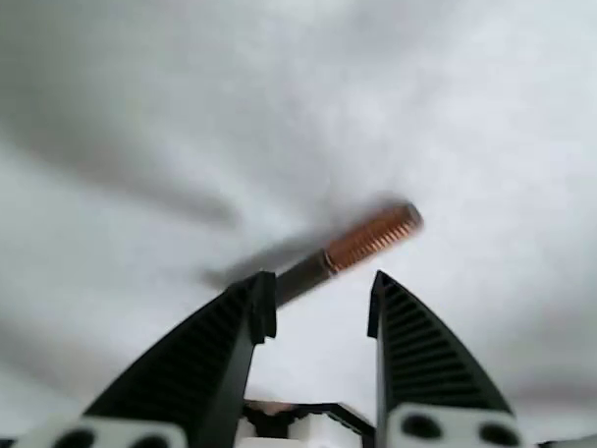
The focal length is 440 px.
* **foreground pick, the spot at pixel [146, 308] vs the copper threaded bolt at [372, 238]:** the copper threaded bolt at [372, 238]
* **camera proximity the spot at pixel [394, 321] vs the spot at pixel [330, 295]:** the spot at pixel [394, 321]
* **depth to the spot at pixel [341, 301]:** 16.5 cm
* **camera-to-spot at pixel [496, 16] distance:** 7.9 cm
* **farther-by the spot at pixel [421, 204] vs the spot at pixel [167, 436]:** 4.9 cm
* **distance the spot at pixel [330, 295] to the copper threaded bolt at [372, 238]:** 4.2 cm
